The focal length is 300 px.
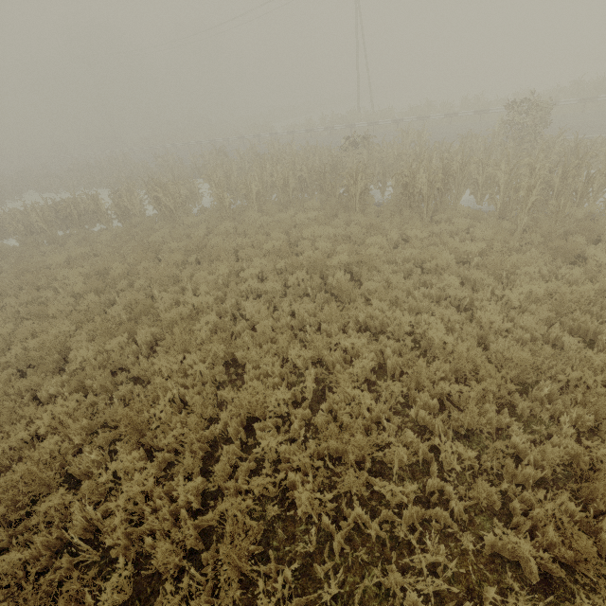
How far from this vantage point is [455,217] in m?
9.93

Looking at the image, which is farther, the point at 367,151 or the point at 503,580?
the point at 367,151

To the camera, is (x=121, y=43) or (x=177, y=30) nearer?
(x=121, y=43)

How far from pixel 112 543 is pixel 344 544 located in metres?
2.94

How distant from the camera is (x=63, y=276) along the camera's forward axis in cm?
1037

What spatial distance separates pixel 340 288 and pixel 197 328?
349cm

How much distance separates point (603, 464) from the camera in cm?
377

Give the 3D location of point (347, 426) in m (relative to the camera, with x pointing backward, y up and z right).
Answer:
(-4.40, -1.79, 0.65)

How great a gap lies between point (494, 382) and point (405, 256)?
183 inches

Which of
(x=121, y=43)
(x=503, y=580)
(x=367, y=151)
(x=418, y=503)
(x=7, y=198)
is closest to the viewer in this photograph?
(x=503, y=580)

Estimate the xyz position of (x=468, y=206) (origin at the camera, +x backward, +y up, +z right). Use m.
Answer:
(-10.42, 3.31, 5.68)

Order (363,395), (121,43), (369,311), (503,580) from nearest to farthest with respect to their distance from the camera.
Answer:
(503,580), (363,395), (369,311), (121,43)

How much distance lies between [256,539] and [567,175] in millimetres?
11515

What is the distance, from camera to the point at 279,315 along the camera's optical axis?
7.33 m

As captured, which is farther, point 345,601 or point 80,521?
point 80,521

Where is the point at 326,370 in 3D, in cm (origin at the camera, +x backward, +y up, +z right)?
(-593, -132, 45)

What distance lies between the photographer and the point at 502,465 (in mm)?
4121

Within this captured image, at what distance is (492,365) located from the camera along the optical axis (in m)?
4.50

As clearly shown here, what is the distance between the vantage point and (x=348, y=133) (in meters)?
28.3

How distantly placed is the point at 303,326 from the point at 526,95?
28.4 metres

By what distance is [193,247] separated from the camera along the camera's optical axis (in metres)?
10.8
